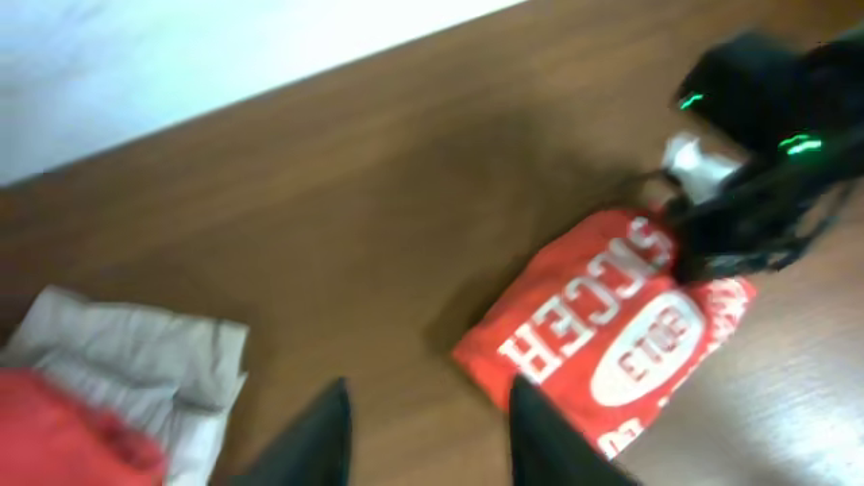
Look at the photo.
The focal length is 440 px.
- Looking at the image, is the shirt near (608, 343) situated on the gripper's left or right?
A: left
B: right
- B: right
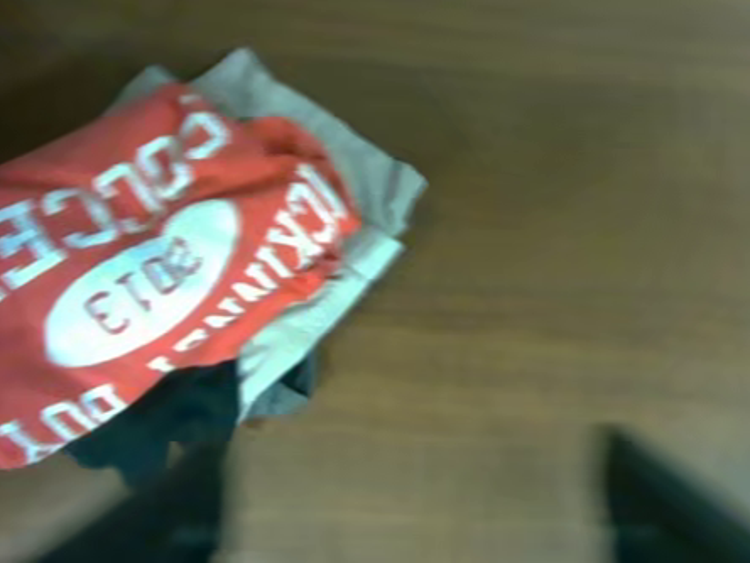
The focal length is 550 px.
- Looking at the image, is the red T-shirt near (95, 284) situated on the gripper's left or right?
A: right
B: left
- B: left
